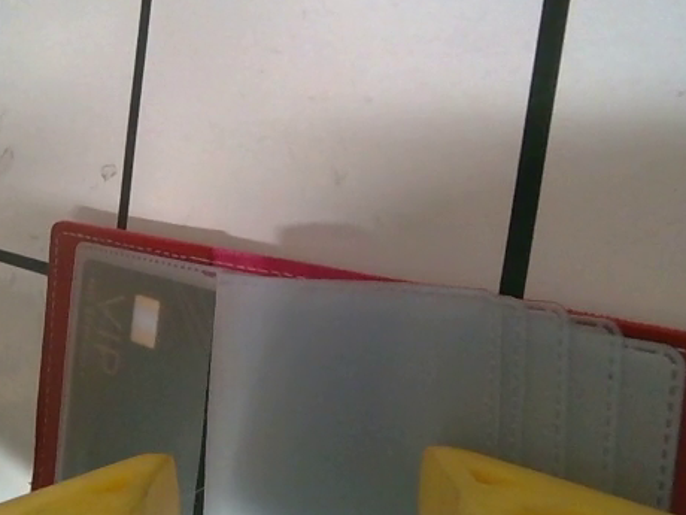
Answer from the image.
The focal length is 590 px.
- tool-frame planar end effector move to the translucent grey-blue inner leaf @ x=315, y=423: 0.003 m to the right and 0.000 m up
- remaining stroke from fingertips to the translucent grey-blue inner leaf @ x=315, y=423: 0.013 m
